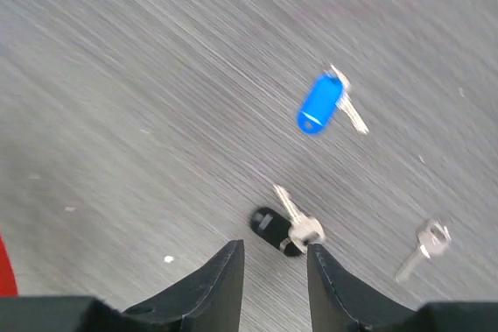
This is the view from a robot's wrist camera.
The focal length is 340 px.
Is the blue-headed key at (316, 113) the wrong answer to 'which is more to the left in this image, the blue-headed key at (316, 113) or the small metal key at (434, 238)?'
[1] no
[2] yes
1

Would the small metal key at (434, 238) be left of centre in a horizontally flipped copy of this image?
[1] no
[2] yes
2

